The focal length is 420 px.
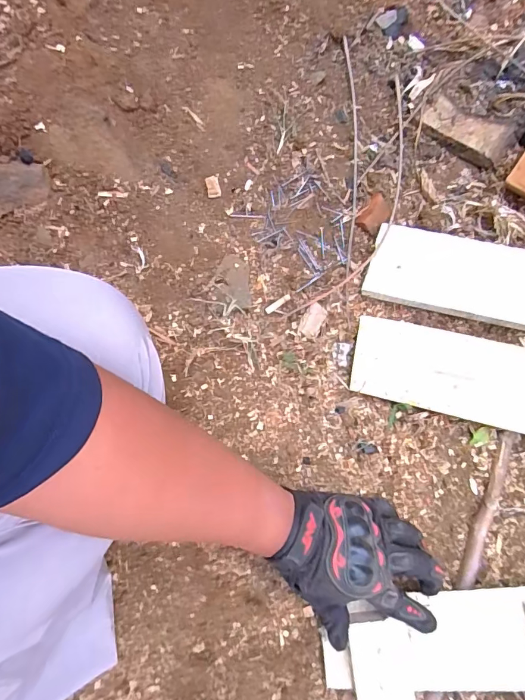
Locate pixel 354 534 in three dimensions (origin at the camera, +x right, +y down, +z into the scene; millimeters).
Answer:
(85, 171, 394)

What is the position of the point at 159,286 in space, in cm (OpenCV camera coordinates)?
(-11.6, -7.2, 47.8)

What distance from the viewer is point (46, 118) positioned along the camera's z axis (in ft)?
1.476

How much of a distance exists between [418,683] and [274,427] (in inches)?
11.07

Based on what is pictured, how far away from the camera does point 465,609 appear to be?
423 mm

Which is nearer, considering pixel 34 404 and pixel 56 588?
pixel 34 404

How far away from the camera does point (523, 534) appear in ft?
1.490

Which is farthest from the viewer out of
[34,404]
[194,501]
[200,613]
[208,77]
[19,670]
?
[208,77]

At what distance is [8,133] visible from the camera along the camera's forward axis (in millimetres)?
442

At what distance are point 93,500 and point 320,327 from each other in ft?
1.040

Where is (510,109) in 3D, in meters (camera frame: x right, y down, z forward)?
(0.329, -0.319, 0.563)

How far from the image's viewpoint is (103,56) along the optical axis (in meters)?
0.469

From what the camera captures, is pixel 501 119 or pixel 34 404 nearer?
pixel 34 404

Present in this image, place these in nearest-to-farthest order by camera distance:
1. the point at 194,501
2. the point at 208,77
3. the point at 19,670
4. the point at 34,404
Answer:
the point at 34,404 < the point at 194,501 < the point at 19,670 < the point at 208,77

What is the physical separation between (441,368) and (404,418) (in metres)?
0.069

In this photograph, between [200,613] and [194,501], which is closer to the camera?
[194,501]

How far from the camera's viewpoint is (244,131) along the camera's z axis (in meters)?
0.513

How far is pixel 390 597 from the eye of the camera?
1.293 ft

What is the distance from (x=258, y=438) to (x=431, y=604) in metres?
0.240

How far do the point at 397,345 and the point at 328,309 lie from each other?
0.089m

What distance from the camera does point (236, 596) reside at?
44.3 cm

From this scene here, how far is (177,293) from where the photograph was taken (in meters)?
0.479

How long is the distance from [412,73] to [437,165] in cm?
13.2
